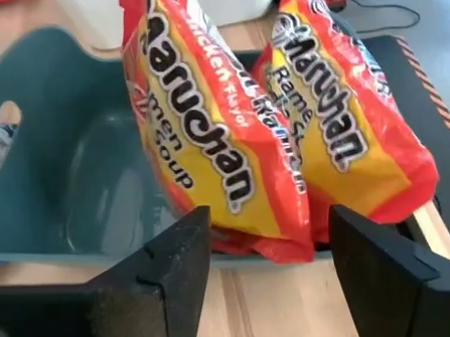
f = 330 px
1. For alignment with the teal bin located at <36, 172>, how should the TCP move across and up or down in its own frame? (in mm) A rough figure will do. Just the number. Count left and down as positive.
[+142, +23]
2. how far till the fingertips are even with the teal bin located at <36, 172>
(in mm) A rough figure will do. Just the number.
94
